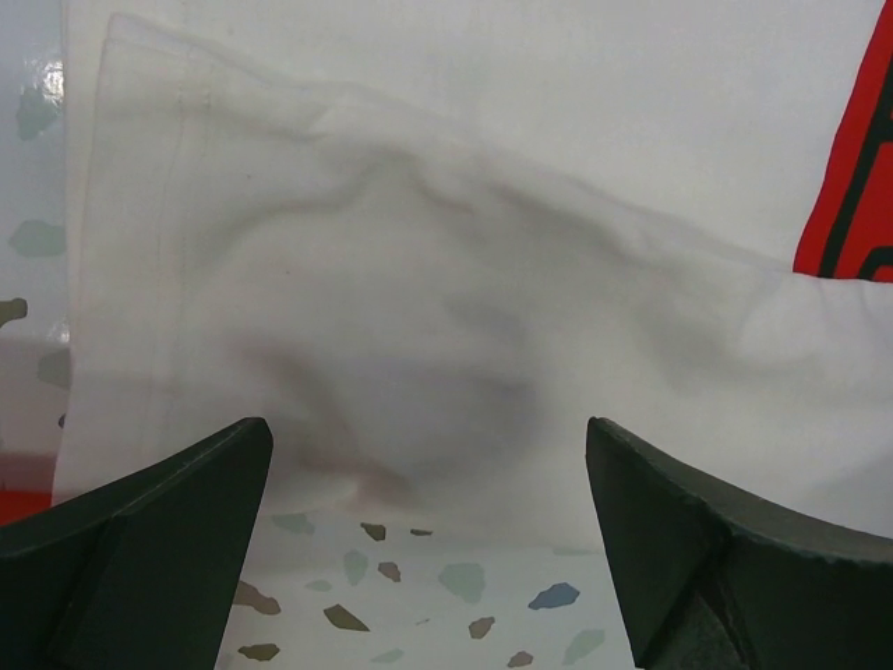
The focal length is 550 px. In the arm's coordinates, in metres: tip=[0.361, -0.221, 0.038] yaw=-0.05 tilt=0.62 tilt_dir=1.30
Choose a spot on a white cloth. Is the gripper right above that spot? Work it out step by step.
White cloth: pixel (311, 257)
Where the gripper would land: (416, 397)
Gap right in the picture: about -0.030 m
Gap up in the picture: about 0.045 m
Picture right, in the arm's axes = (cos(yaw), sin(yaw)) = (cos(-0.05), sin(-0.05)) = (0.999, -0.050)
Picture up, in the arm's axes = (-sin(yaw), cos(yaw)) = (0.050, 0.999)
Move = gap right * picture right + gap up * picture up = -0.030 * (0.999, -0.050) + 0.045 * (0.050, 0.999) = (-0.028, 0.046) m
New position = tip + move = (0.361, -0.221) + (-0.028, 0.046) = (0.333, -0.175) m
Distance to move = sqrt((-0.028)^2 + 0.046^2) = 0.054 m
Lined up (within 0.02 m)? 0.054 >= 0.02, so no
